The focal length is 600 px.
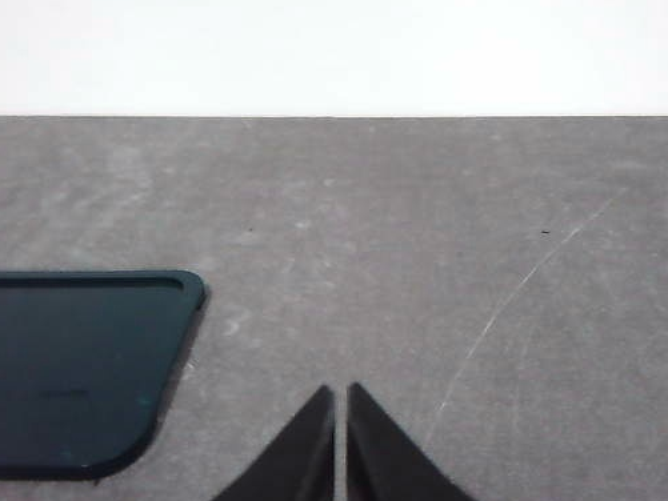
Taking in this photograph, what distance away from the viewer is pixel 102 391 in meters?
0.308

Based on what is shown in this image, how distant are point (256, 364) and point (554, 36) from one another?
516mm

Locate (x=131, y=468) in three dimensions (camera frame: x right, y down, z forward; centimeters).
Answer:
(-9.0, 9.8, 26.9)

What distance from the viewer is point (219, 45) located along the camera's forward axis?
0.673 m

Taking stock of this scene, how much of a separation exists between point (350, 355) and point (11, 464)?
170mm

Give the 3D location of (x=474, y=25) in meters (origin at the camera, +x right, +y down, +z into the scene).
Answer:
(0.150, -0.241, 0.650)

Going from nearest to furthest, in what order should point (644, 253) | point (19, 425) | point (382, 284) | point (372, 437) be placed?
point (372, 437) < point (19, 425) < point (382, 284) < point (644, 253)

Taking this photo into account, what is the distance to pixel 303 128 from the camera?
0.679 m

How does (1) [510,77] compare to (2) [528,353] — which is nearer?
(2) [528,353]

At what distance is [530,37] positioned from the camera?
2.142 feet

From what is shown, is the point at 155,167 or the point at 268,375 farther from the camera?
the point at 155,167

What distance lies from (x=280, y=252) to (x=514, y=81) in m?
0.389

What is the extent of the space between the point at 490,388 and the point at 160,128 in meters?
0.507

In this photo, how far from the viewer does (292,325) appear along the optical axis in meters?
0.358

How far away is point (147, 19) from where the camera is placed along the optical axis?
2.177 feet

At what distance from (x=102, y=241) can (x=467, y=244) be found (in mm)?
273

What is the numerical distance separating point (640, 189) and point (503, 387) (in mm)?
303

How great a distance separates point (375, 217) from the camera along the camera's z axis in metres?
0.482

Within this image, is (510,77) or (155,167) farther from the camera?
(510,77)

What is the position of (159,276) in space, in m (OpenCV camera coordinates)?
(-0.115, 0.017, 0.395)

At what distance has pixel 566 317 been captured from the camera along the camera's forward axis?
1.189 ft

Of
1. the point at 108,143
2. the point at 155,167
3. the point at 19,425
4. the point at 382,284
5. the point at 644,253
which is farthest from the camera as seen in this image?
the point at 108,143

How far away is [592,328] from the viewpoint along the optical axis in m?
0.353
